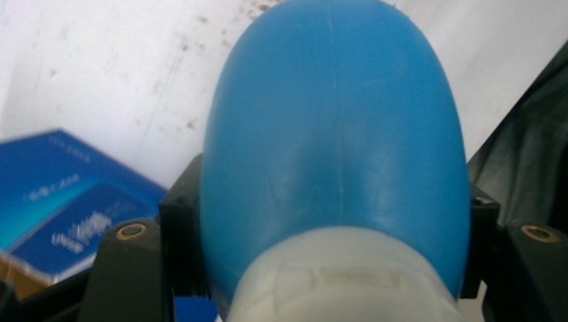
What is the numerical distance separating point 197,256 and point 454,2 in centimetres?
29.8

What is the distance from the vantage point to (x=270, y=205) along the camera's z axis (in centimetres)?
6.8

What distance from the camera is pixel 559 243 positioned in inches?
2.67

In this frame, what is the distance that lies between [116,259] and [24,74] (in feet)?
1.252

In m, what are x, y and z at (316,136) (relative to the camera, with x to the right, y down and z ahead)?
(0.007, -0.005, 0.069)

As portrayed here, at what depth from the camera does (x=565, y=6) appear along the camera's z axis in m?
0.261

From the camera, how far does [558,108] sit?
390mm

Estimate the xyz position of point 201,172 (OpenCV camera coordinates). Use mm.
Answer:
(-21, 3, 81)

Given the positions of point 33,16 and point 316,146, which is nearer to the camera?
point 316,146

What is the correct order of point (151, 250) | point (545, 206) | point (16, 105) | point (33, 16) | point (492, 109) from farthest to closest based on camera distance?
point (545, 206) > point (16, 105) > point (33, 16) > point (492, 109) > point (151, 250)

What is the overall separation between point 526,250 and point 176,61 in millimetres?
313

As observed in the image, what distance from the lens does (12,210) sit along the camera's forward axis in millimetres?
228

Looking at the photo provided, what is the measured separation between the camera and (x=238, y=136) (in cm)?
7.4

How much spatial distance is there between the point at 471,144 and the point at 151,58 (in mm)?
322

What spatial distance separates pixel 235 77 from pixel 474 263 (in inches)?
3.00

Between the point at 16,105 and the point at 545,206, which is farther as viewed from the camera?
the point at 545,206

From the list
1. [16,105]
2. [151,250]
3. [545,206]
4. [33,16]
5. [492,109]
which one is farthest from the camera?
[545,206]

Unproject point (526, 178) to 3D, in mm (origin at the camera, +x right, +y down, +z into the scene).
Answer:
(311, 23, 408)

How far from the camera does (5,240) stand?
0.678 ft

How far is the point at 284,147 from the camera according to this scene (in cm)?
7.0

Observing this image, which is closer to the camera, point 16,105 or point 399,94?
point 399,94

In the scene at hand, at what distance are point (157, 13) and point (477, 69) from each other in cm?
29.9

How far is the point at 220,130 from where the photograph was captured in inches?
3.04
